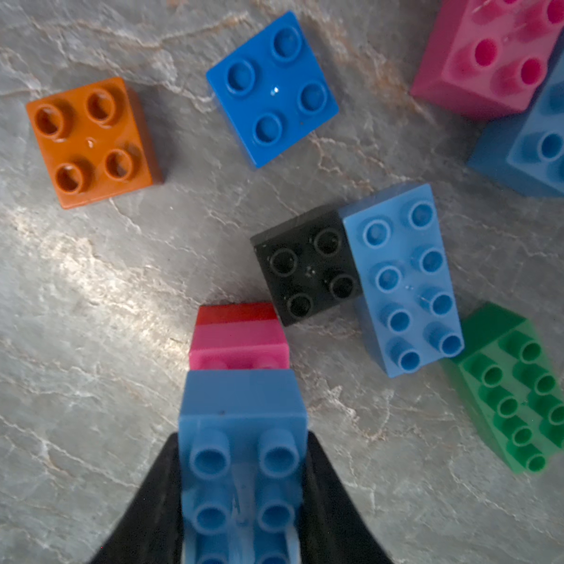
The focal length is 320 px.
The dark blue square lego brick near (270,87) is roughly 3 cm across.
The orange square near (89,122) sits 10 cm from the camera.
